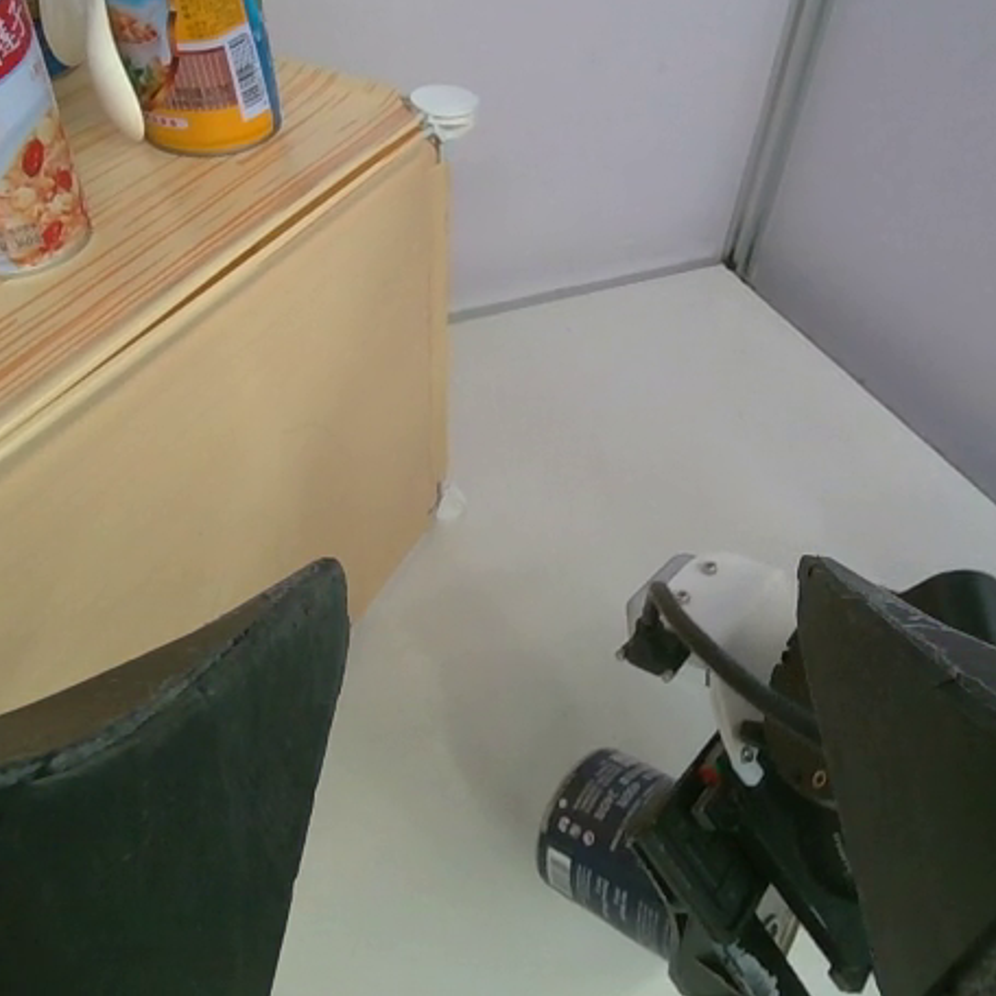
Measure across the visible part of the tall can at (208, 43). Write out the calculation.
Real size ≈ 6.1 cm
Endpoints: (124, 60), (266, 33)
Apparent size = √((266 − 124)² + (60 − 33)²) = 145 px
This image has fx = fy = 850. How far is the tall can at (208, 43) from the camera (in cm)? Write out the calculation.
Distance from the camera = focal length × real size / apparent size = 850 × 6.1 / 145 = 35.8 cm
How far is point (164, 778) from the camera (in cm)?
8.3
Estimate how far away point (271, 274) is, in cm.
34.7
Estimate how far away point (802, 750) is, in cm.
21.7
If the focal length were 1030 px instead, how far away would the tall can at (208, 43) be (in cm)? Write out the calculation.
Distance from the camera = focal length × real size / apparent size = 1030 × 6.1 / 145 = 43.3 cm
